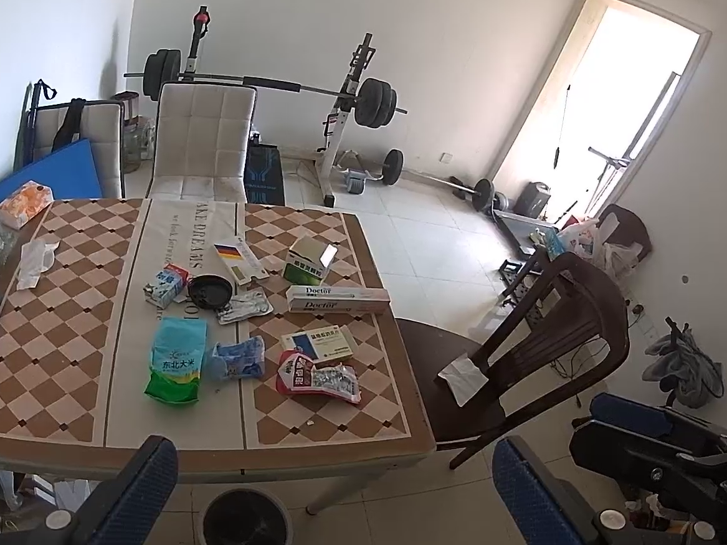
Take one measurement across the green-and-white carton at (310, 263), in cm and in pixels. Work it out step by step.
Real size ~ 8.6 cm
Edge pixels: (286, 255), (328, 269)
Size in the image = sqrt((328 - 286)**2 + (269 - 255)**2) = 44 px
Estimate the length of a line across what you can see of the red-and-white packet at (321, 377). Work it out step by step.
Real size ~ 13.9 cm
Edge pixels: (276, 370), (358, 383)
Size in the image = sqrt((358 - 276)**2 + (383 - 370)**2) = 83 px
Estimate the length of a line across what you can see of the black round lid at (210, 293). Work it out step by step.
Real size ~ 8.5 cm
Edge pixels: (188, 293), (233, 293)
Size in the image = 233 - 188 = 45 px
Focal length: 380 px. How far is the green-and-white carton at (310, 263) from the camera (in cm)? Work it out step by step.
Distance = focal length * real size / size in the image = 380 * 8.6 / 44 = 74.3 cm
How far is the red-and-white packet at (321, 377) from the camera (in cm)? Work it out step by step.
Distance = focal length * real size / size in the image = 380 * 13.9 / 83 = 63.6 cm
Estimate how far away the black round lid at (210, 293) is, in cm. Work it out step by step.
Distance = focal length * real size / size in the image = 380 * 8.5 / 45 = 71.8 cm
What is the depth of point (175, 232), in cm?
77.1
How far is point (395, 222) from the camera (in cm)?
246.5
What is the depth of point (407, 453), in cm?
59.5
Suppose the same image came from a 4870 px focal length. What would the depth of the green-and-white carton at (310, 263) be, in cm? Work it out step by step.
Distance = focal length * real size / size in the image = 4870 * 8.6 / 44 = 951.9 cm
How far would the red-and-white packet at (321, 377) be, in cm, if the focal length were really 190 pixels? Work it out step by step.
Distance = focal length * real size / size in the image = 190 * 13.9 / 83 = 31.8 cm
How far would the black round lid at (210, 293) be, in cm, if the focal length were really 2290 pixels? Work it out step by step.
Distance = focal length * real size / size in the image = 2290 * 8.5 / 45 = 432.6 cm
